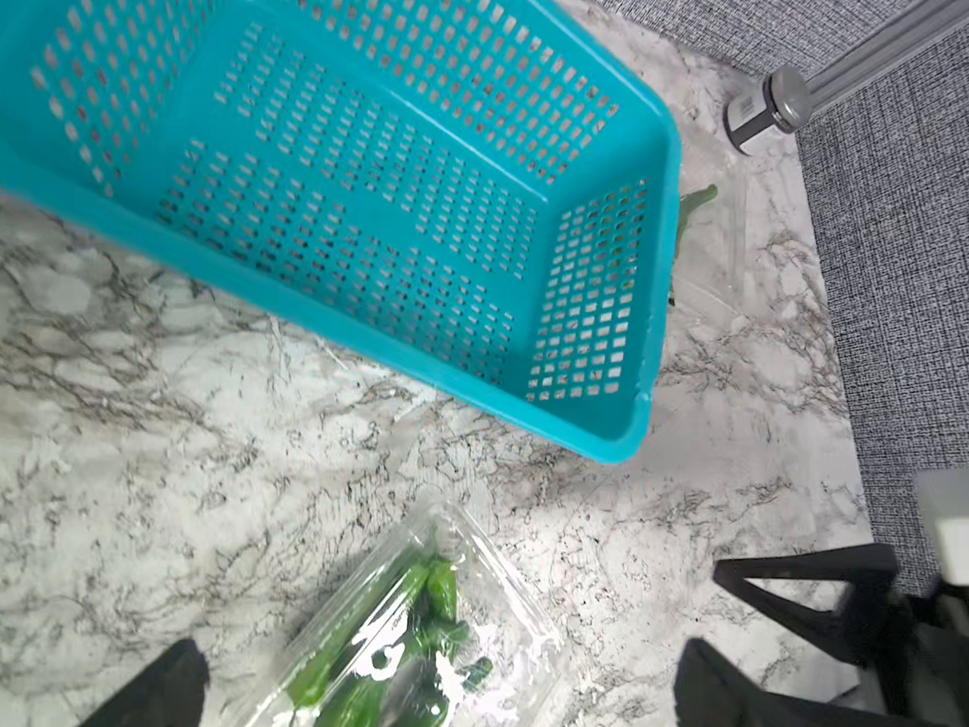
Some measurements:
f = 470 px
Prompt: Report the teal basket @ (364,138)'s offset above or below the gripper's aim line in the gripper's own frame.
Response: up 8.6 cm

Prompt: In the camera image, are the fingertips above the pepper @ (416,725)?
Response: yes

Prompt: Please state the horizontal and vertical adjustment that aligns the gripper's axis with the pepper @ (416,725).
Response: left 0.6 cm, down 19.7 cm

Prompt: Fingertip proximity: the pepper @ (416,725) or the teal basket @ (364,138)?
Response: the pepper

